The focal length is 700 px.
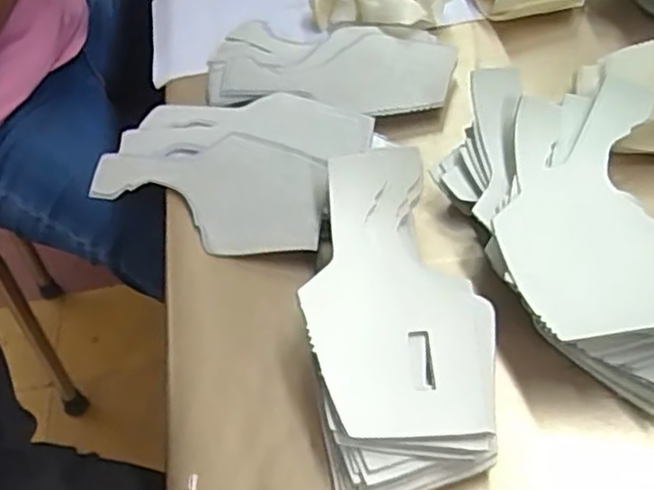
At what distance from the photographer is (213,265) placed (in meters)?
0.465

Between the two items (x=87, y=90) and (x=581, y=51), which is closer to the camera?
(x=581, y=51)

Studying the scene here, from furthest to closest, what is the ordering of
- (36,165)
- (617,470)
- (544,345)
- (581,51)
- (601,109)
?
(36,165), (581,51), (601,109), (544,345), (617,470)

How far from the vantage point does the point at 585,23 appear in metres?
0.575

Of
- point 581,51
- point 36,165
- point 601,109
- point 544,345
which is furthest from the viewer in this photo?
point 36,165

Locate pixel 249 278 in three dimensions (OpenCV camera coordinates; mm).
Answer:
(-50, 21, 457)

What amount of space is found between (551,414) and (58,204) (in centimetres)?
58.2

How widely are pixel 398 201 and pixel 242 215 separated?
110 millimetres

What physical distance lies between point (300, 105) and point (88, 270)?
859 millimetres

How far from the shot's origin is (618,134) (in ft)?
1.447

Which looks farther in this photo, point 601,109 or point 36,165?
point 36,165

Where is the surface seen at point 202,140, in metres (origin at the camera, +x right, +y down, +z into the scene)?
(-0.092, -0.078, 0.515)

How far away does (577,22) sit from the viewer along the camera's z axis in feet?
1.888

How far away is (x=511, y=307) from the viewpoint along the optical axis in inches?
16.09

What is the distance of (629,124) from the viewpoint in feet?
1.441

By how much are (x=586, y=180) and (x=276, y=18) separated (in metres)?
0.330

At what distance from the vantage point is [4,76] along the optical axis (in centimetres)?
75.1

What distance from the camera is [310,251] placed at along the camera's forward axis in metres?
0.450

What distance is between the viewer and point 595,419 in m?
0.378

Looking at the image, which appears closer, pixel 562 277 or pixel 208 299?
pixel 562 277

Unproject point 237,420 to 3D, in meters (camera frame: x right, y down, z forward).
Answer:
(-0.050, 0.097, 0.398)

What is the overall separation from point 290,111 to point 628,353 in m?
0.296

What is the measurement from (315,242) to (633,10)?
1.200ft
